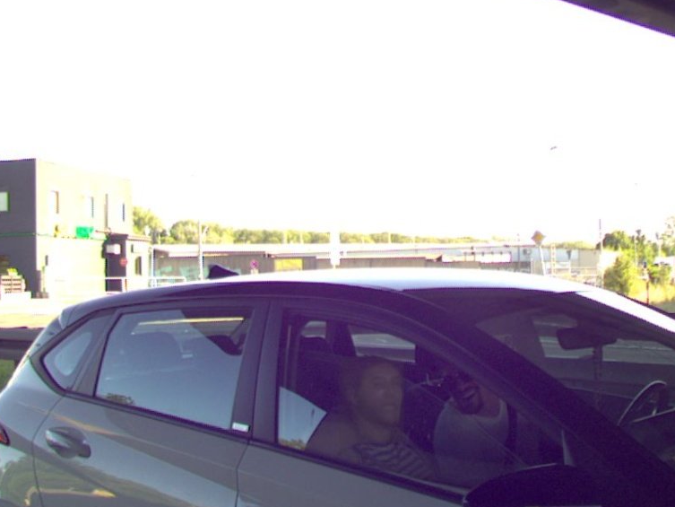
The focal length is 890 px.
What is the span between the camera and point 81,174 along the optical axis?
5164 cm

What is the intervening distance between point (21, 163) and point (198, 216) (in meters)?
30.7

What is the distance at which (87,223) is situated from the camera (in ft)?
173

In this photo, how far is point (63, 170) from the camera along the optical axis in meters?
49.9

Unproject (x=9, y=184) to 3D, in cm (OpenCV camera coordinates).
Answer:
(-1778, -363, 4794)

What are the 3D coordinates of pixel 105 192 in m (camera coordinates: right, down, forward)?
(-14.18, -3.62, 54.15)

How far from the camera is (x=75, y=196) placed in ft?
169

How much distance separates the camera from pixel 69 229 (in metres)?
50.3

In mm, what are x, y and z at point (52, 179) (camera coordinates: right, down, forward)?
(-15769, -3951, 48929)

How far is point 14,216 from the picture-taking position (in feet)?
157

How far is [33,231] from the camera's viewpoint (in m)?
47.6

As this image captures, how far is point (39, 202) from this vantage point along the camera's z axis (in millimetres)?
47648

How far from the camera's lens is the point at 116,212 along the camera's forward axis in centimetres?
5676
